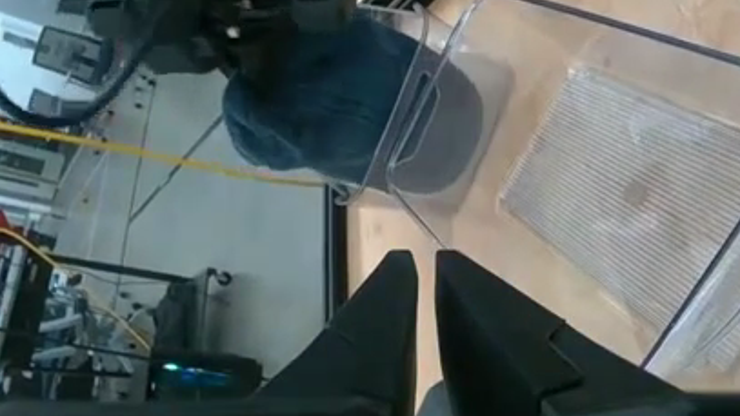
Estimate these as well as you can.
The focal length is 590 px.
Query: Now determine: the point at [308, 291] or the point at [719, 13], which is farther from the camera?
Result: the point at [308, 291]
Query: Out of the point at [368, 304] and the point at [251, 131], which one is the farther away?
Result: the point at [251, 131]
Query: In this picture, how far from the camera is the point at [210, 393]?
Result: around 98.9 inches
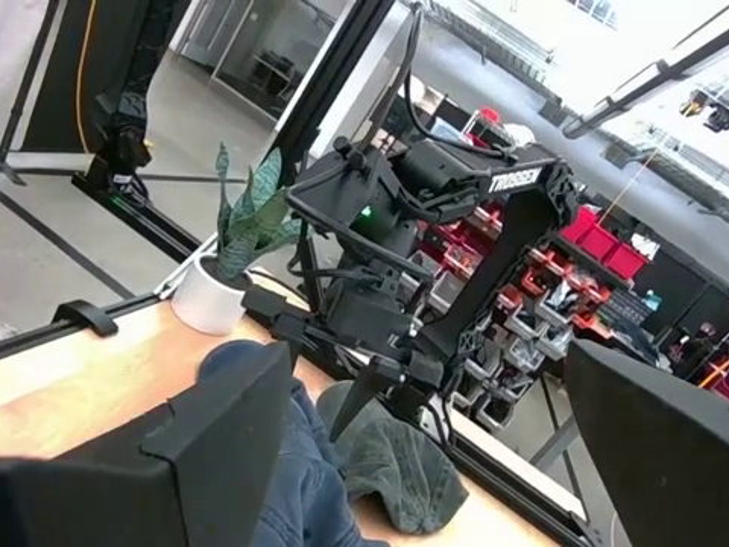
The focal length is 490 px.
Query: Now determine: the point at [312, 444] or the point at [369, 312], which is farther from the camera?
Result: the point at [312, 444]
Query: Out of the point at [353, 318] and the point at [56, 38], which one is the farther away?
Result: the point at [56, 38]
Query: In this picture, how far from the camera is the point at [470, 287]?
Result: around 26.6 inches
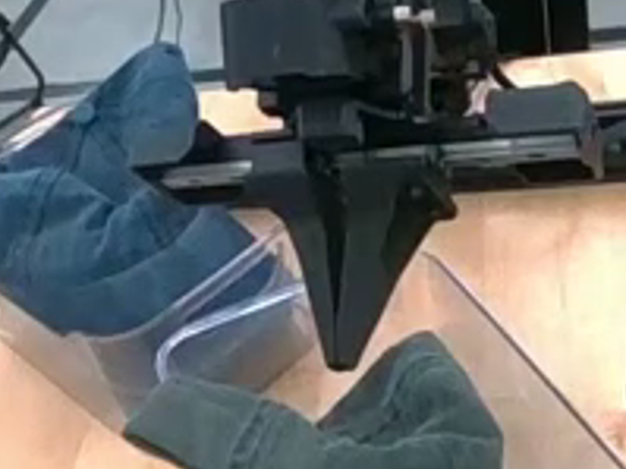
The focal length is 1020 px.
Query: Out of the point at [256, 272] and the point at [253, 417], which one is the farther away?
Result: the point at [256, 272]
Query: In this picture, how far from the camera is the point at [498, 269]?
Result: around 26.7 inches
